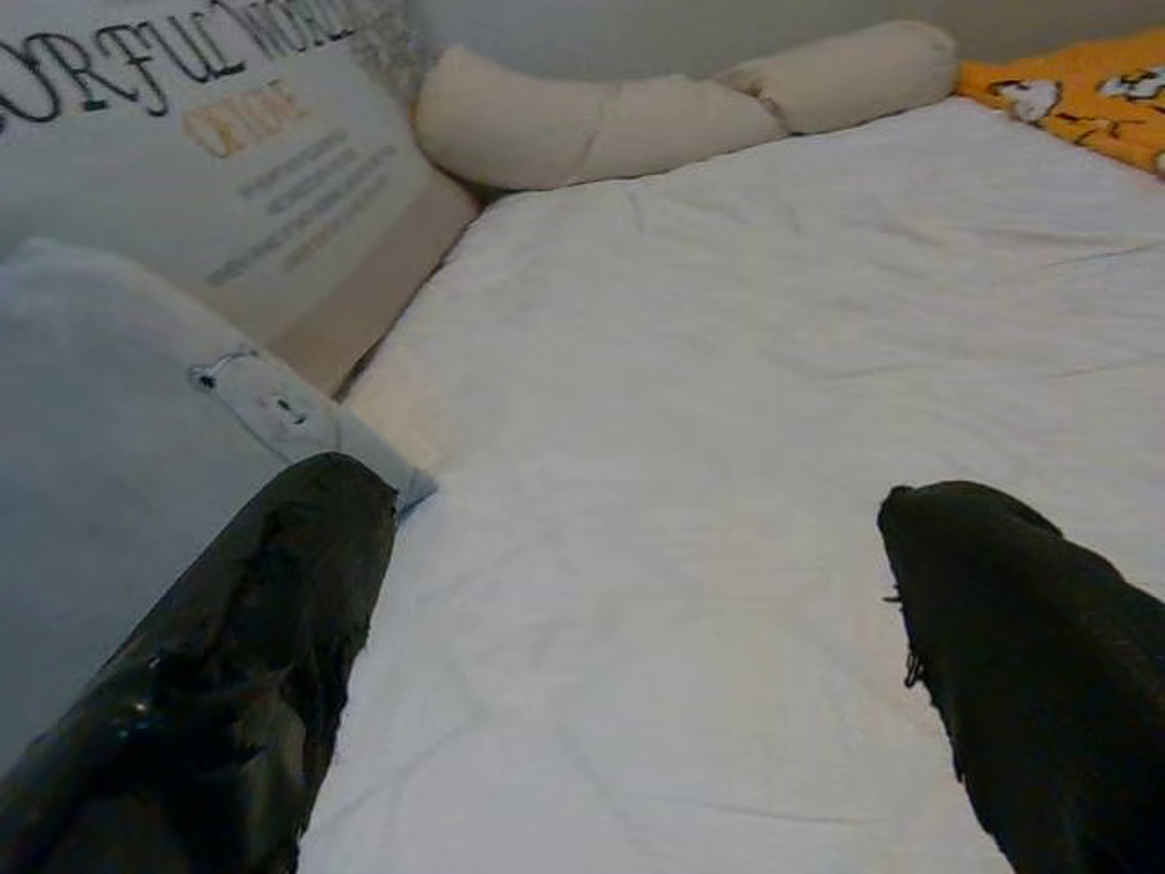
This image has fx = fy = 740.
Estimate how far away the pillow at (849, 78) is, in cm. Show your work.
Actual size ≈ 25.6 cm
Endpoints: (765, 103), (954, 49)
Size in pixels = √((954 − 765)² + (103 − 49)²) = 197 px
Distance = focal length × actual size / size in pixels = 740 × 25.6 / 197 = 96.2 cm
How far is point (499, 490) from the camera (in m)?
0.466
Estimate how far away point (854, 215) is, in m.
0.726
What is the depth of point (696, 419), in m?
0.490
